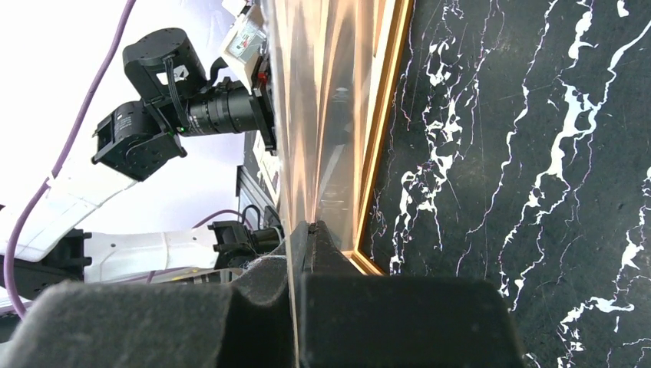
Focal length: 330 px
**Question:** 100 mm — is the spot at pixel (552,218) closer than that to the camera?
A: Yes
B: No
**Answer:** B

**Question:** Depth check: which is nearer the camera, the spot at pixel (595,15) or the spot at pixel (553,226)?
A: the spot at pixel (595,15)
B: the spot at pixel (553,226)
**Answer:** A

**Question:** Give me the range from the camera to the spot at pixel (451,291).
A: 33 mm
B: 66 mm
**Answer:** A

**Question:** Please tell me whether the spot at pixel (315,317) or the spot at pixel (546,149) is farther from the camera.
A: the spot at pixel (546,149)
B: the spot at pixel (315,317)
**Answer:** A

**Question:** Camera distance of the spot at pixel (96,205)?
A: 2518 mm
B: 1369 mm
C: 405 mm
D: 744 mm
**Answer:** C

